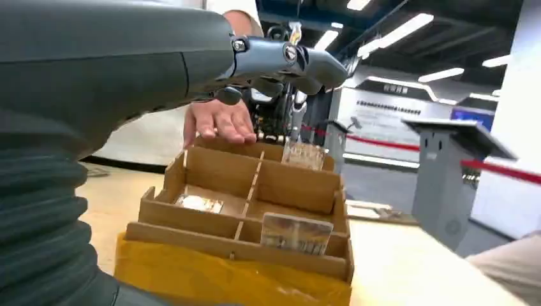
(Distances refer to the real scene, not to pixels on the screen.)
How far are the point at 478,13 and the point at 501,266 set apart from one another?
12.289 feet

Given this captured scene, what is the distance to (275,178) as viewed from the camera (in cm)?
33.4

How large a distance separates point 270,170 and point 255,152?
46 millimetres

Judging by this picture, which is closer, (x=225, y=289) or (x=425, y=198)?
(x=225, y=289)

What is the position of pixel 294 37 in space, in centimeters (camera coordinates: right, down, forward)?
(15.1, -87.2, 202.7)

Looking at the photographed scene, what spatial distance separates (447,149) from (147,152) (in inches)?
49.60

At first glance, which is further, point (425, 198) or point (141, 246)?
point (425, 198)

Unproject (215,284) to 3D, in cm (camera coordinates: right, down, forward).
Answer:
(-4.8, 10.9, 22.7)

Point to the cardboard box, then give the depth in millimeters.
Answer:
(249,224), 248 millimeters

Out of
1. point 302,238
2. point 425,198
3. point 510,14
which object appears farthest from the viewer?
point 510,14

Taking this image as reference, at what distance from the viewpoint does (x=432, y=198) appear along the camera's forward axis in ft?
4.330

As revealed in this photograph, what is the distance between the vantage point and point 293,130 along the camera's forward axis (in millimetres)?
2071

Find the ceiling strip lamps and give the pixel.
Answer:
[409,29]

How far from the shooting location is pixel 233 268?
224 mm

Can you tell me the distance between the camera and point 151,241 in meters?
0.230

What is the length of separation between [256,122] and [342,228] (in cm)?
195.3

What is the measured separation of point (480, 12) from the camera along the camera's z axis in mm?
3331

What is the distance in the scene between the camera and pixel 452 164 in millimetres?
1264

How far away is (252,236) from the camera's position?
250mm
